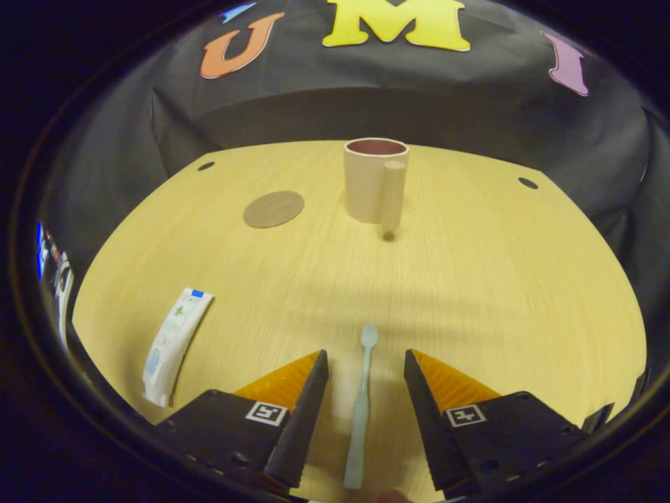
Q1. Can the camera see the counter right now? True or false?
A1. true

